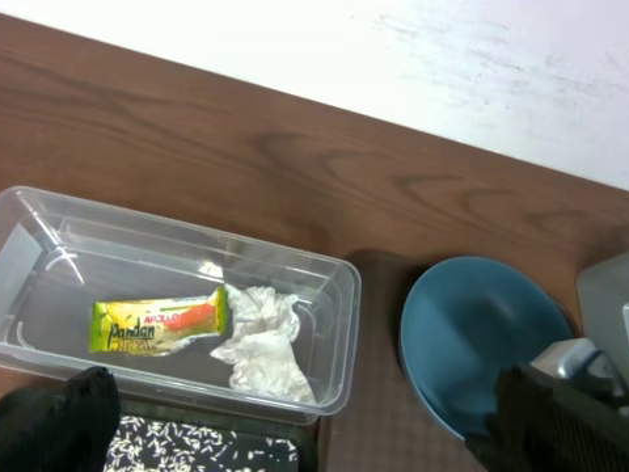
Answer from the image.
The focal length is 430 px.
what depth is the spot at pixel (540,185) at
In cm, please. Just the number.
64
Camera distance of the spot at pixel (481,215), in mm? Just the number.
588
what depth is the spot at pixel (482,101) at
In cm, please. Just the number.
58
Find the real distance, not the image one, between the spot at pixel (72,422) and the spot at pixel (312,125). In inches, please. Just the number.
22
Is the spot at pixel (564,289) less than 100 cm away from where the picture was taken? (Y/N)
Y.
